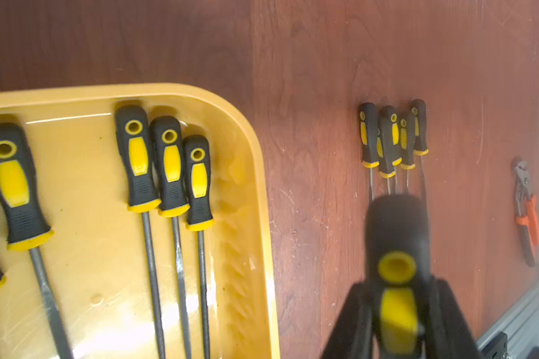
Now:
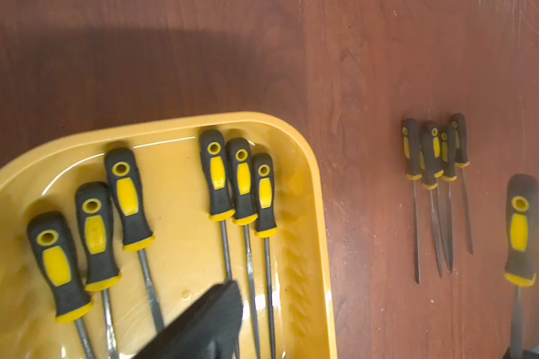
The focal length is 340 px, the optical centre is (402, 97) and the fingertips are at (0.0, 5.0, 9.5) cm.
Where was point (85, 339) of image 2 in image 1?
out of view
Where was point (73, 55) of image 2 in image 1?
out of view
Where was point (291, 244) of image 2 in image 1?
[229, 238]
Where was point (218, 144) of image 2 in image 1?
[140, 122]
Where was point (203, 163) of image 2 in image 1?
[120, 145]
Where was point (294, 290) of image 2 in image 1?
[233, 288]
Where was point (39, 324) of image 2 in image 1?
out of view
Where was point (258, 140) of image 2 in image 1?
[192, 119]
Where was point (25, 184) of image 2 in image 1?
out of view
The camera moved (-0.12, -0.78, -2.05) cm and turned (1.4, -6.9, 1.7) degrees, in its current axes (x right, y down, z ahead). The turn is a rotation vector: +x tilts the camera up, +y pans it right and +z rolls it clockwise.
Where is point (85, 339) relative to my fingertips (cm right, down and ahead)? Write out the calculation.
Match in image 1: out of view, so can't triangulate
Depth by eye ≈ 20.8 cm
Right of the camera ≈ -19.5 cm
Down from the camera ≈ 14.0 cm
Offset = (right, down, depth) − fingertips = (-19.5, 14.0, 20.8) − (0.0, 5.0, 9.5) = (-19.5, 9.0, 11.3) cm
Between the fingers? no
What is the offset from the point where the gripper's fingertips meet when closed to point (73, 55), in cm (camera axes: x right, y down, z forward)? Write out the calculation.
Match in image 1: out of view, so can't triangulate
Depth by eye ≈ 20.7 cm
Right of the camera ≈ -20.1 cm
Down from the camera ≈ -2.4 cm
Offset = (right, down, depth) − fingertips = (-20.1, -2.4, 20.7) − (0.0, 5.0, 9.5) = (-20.1, -7.4, 11.2) cm
Between the fingers? no
